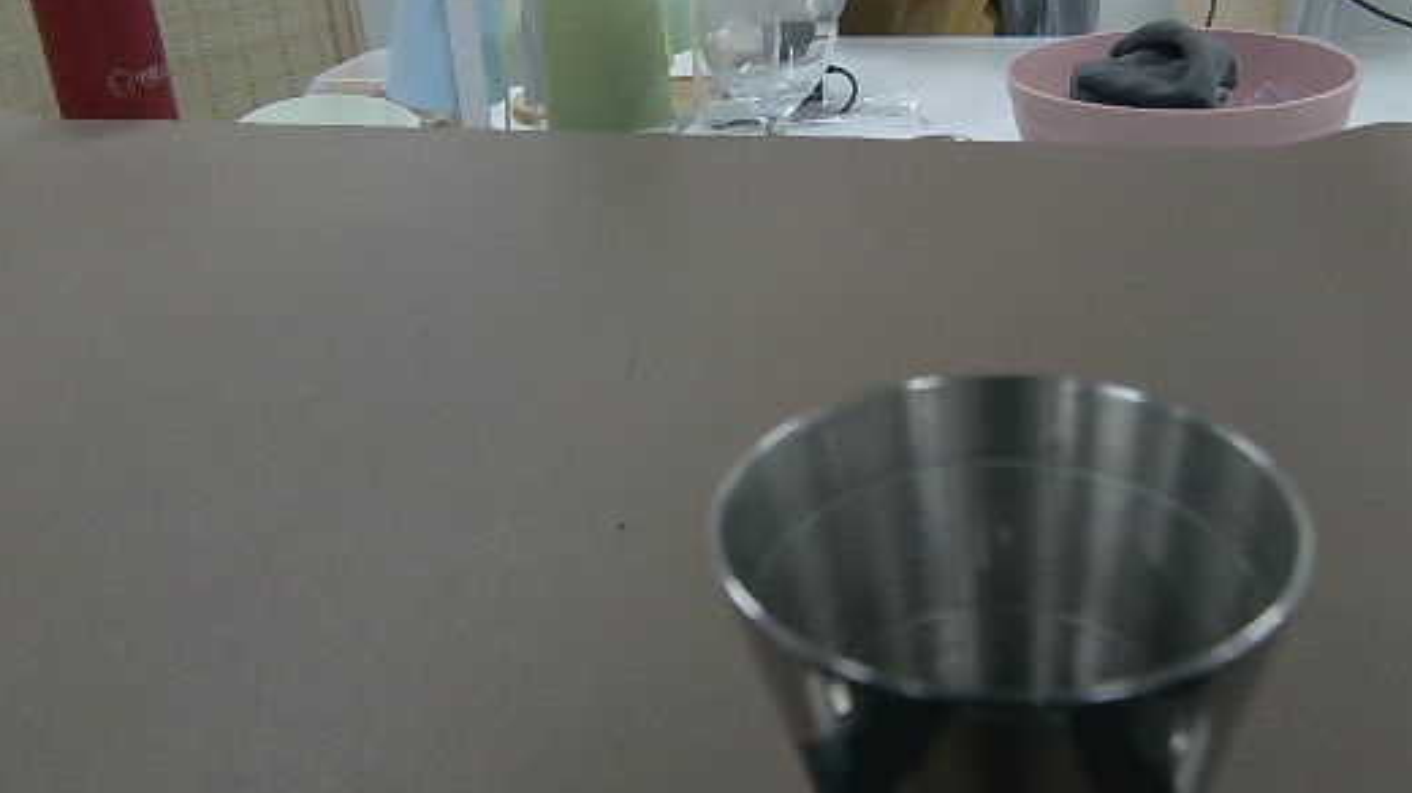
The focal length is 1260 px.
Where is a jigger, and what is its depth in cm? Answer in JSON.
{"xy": [1011, 593], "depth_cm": 12.5}
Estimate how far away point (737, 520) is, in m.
0.108
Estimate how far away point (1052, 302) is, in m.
0.414
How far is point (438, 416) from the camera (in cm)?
36.2
